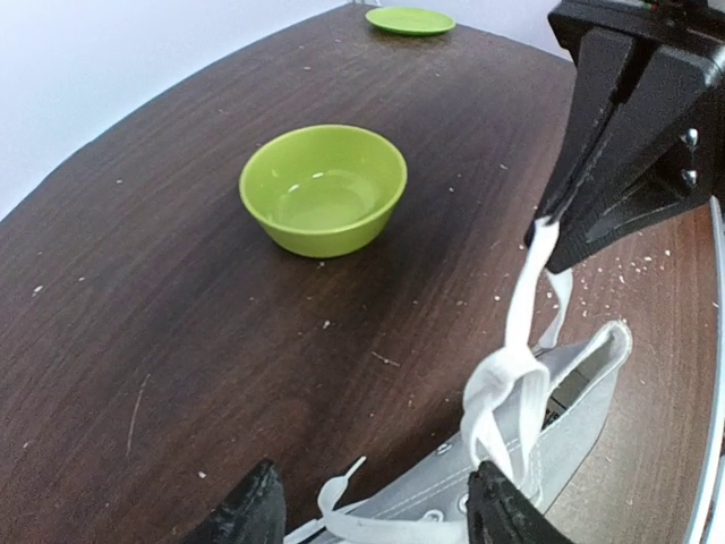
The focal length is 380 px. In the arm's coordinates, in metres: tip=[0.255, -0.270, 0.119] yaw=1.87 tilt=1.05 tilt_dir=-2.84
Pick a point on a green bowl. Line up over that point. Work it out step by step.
Green bowl: at (323, 187)
Where the gripper would land: (376, 497)
Gap right in the image ≈ -0.043 m
Gap up in the image ≈ 0.218 m
Image right, in the arm's axes = (cos(yaw), sin(yaw)) = (cos(1.87), sin(1.87)) = (-0.295, 0.956)
Image up, in the arm's axes = (-sin(yaw), cos(yaw)) = (-0.956, -0.295)
Move = gap right × image right + gap up × image up = -0.043 × (-0.295, 0.956) + 0.218 × (-0.956, -0.295) = (-0.196, -0.105) m
Target = tip + move = (0.255, -0.270) + (-0.196, -0.105) = (0.059, -0.375) m
Length of the move = √((-0.196)² + (-0.105)²) = 0.222 m
Lined up already (within 0.02 m)? 0.222 ≥ 0.02, so no
